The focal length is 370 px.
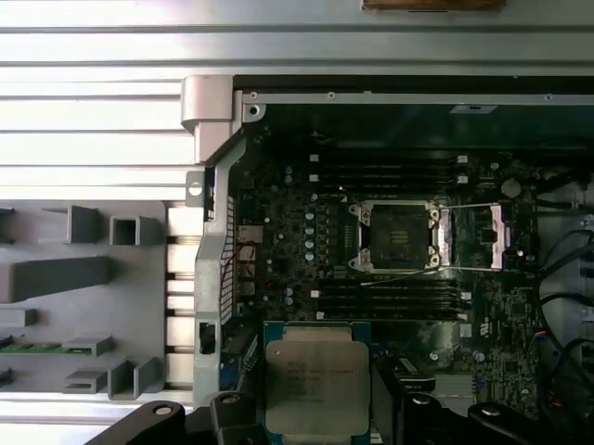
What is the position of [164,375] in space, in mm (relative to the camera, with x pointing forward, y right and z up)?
(394, -141, -160)

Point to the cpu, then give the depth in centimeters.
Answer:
(315, 381), 15.1 centimeters

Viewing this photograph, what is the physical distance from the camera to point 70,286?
13.17 inches

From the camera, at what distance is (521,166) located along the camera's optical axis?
377mm

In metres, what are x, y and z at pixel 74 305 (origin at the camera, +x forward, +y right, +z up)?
(0.397, -0.241, -0.085)

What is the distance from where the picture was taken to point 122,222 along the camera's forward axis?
1.207 ft

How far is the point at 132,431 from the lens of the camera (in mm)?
91

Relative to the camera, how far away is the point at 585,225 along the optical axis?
1.260 feet

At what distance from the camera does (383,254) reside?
37.4cm

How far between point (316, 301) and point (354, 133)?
0.547ft

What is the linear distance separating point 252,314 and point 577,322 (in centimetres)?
34.0

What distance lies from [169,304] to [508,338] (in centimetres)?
35.5

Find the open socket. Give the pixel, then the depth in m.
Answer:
(396,237), 0.375 m

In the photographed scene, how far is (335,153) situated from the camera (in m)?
0.379

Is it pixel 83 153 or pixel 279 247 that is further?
pixel 83 153

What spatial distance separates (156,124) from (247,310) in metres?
0.228

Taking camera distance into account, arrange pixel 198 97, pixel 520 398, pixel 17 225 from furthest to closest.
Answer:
pixel 17 225
pixel 520 398
pixel 198 97

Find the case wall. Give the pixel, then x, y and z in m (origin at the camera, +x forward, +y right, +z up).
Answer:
(219, 232), at (0.246, -0.051, -0.003)

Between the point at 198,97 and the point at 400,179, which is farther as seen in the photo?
the point at 400,179

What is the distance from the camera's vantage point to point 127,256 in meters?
0.399
